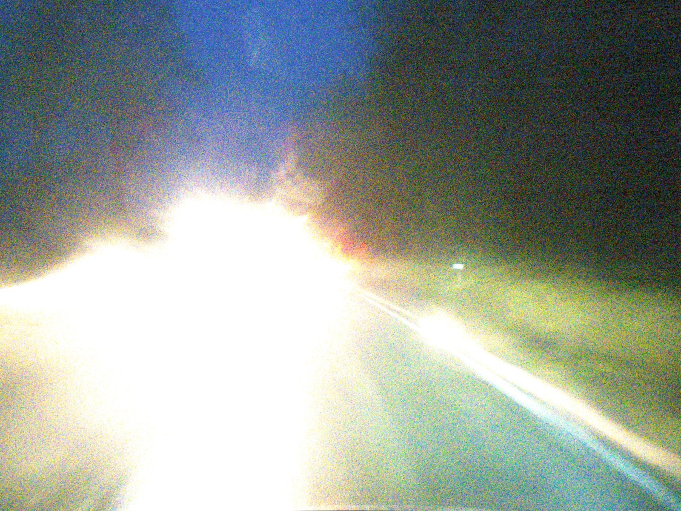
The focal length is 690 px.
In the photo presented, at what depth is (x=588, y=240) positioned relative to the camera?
17.6 m

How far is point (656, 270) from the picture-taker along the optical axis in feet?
46.6

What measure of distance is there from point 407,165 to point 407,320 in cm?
2496

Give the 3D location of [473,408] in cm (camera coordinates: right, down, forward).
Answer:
(133, 145, 684)

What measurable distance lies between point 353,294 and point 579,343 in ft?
43.4

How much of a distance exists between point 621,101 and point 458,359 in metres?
9.56

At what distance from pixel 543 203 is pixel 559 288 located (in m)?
9.74

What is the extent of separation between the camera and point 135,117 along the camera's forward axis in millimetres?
34380

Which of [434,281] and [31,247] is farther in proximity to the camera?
[31,247]

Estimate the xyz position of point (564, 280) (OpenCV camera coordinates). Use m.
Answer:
(4.97, 0.52, 15.17)

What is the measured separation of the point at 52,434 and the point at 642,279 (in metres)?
10.7

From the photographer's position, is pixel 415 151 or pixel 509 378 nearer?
pixel 509 378

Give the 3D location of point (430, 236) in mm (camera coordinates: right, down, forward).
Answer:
(4901, -995, 37206)

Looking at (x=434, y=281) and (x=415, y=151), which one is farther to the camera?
(x=415, y=151)

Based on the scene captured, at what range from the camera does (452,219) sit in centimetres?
3378

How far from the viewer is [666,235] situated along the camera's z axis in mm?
13347

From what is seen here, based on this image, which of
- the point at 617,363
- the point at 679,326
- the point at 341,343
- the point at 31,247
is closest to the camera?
the point at 617,363

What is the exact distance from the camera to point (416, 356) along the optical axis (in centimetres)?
1022

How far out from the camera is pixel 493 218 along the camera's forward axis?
30348mm

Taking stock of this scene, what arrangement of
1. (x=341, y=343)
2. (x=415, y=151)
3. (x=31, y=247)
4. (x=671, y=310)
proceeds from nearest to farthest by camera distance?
1. (x=671, y=310)
2. (x=341, y=343)
3. (x=31, y=247)
4. (x=415, y=151)

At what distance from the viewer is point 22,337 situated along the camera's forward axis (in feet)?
39.7

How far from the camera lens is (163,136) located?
117 feet

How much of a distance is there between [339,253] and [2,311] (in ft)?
34.9
